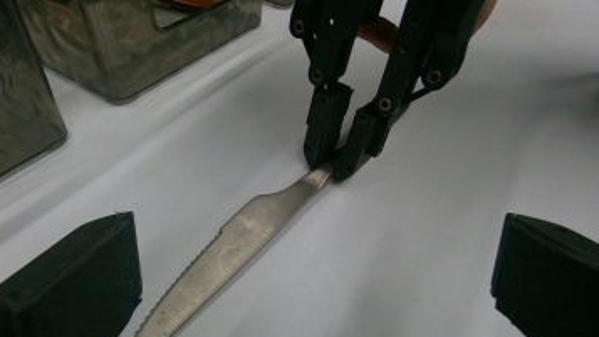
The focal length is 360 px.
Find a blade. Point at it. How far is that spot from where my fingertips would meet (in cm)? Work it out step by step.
Where the fingertips would meet: at (316, 222), depth ~ 11.2 cm
Blade: at (218, 259), depth ~ 15.4 cm
Ahead = object depth - fingertip depth = 15.4 - 11.2 = 4.2 cm
Right of the fingertips ~ -3.7 cm
Down from the fingertips ~ 1.8 cm
Distance = sqrt(ahead**2 + right**2 + down**2) = sqrt(4.2**2 + (-3.7)**2 + 1.8**2) = 5.9 cm
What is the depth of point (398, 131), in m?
0.224
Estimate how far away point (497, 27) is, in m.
0.348
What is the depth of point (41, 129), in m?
0.171
